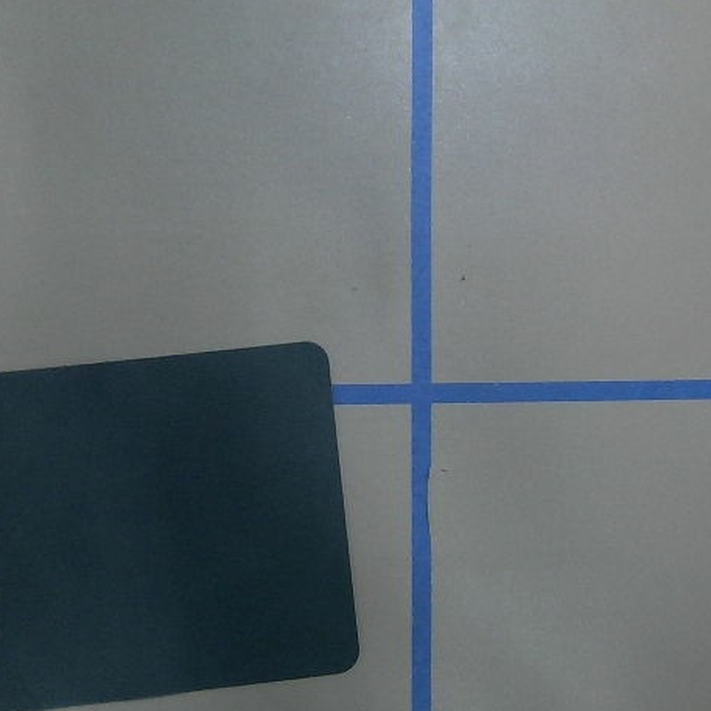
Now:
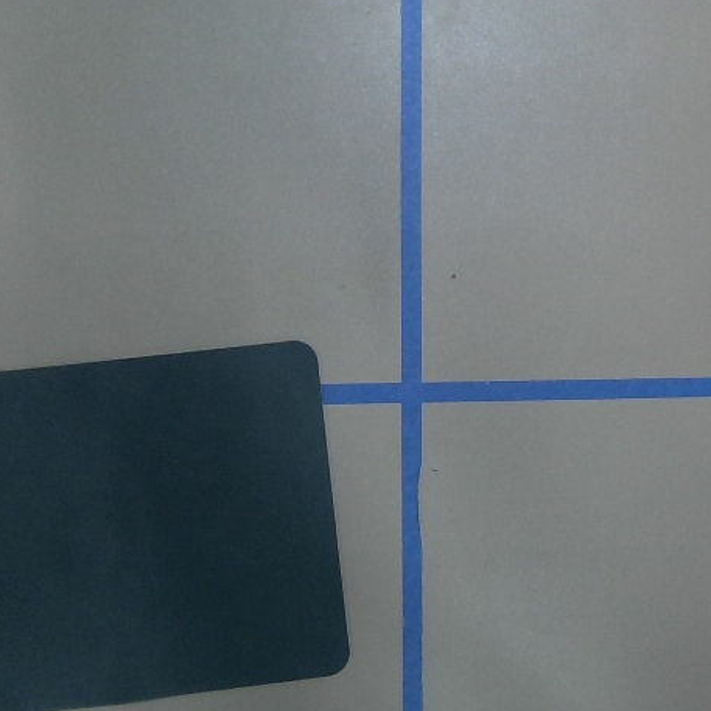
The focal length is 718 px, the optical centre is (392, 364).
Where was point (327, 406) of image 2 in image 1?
[338, 406]
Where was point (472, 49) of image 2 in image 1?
[482, 54]
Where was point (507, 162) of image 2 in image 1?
[517, 166]
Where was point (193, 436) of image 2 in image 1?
[206, 435]
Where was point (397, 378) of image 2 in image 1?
[407, 379]
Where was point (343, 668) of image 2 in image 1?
[352, 666]
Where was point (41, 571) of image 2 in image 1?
[55, 568]
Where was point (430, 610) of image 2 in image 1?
[439, 609]
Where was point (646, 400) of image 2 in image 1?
[653, 402]
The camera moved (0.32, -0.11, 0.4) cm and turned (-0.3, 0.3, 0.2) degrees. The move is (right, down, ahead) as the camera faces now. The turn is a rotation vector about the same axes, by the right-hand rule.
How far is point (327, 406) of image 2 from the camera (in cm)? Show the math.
Match in image 1: (338, 406)
Lens distortion: small
Without the rotation = (338, 406) rotated by (0.3, -0.3, -0.2) degrees = (334, 402)
Shift in x = 334 − 327 = 7 px, too small to triangulate
Depth by eye ≈ 35.0 cm
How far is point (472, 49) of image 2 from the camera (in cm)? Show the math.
Match in image 1: (482, 54)
Lens distortion: small
Without the rotation = (482, 54) rotated by (0.3, -0.3, -0.2) degrees = (477, 49)
Shift in x = 477 − 472 = 5 px, too small to triangulate
Depth by eye ≈ 35.0 cm
